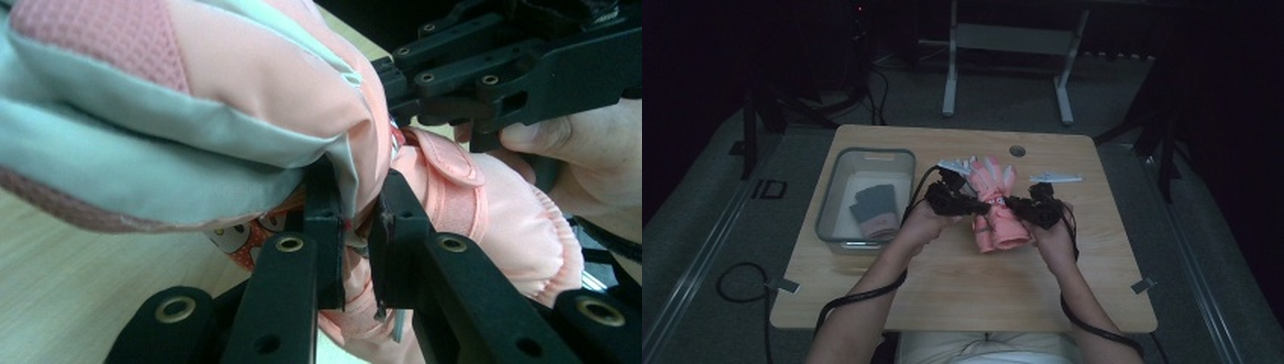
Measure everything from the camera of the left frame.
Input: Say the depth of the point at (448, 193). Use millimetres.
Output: 126 mm
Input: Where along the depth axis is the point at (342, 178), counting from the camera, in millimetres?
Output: 90 mm
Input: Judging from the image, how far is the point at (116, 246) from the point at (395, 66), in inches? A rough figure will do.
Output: 8 in
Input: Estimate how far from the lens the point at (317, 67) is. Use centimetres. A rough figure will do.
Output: 8 cm
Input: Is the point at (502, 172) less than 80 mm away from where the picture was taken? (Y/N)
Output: N
